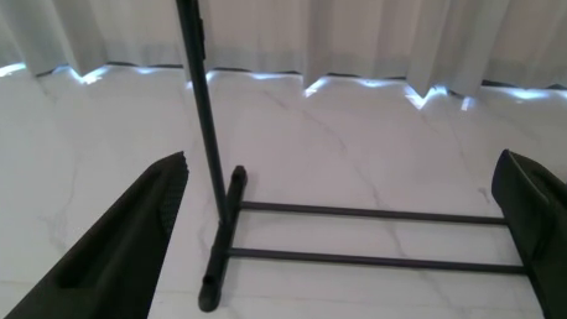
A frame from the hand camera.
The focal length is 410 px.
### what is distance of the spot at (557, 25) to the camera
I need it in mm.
About 1248 millimeters

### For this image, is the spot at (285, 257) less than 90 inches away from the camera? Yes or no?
Yes

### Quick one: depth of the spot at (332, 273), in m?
About 0.868 meters

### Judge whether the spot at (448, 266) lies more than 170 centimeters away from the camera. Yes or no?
No

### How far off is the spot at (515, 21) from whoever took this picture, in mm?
About 1270 millimeters

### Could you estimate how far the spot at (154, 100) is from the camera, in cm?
About 137.6 centimeters

